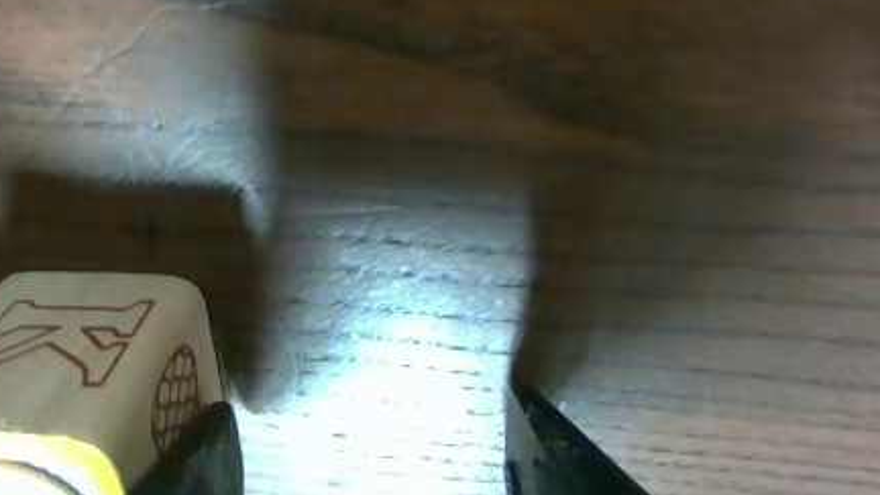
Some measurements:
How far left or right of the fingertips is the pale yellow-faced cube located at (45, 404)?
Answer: 3.3 centimeters left
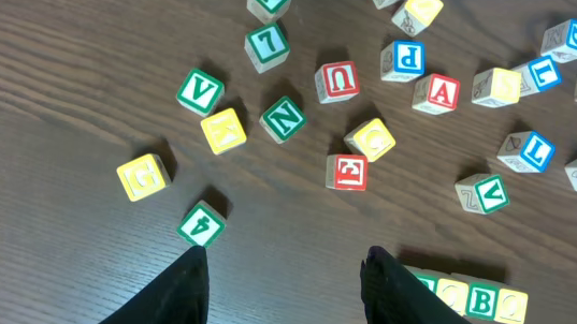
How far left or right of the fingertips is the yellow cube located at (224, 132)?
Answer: 4.9 centimeters left
